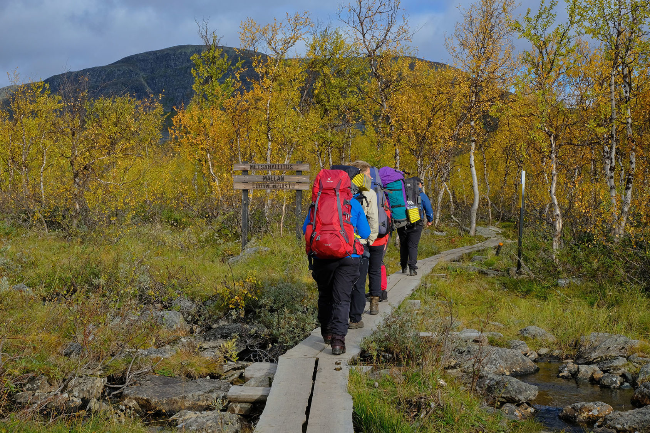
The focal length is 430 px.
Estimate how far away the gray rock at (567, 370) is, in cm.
625.8
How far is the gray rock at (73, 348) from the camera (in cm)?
578.5
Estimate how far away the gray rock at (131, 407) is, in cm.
470.7
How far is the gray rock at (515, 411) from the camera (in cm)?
483.6
